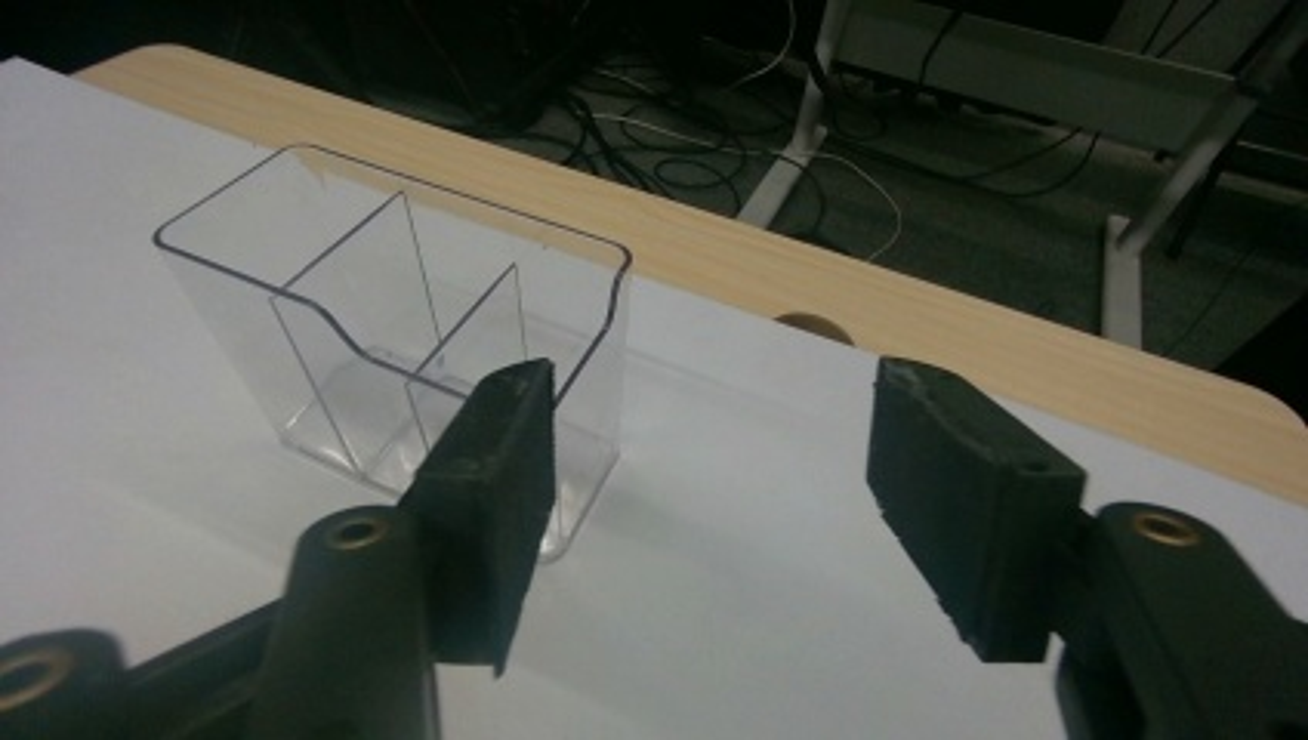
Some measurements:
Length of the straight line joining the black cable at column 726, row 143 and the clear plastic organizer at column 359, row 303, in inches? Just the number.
61.1
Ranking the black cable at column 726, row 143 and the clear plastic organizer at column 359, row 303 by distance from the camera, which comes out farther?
black cable
